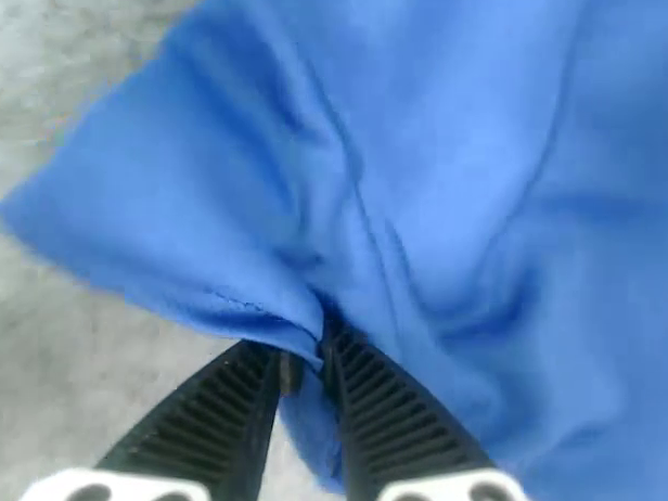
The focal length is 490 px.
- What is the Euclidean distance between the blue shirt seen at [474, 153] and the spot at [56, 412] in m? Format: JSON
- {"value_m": 0.164}
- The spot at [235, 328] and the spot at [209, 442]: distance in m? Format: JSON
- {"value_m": 0.040}
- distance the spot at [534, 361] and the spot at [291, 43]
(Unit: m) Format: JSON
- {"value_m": 0.115}
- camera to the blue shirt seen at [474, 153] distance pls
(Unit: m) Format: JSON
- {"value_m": 0.132}
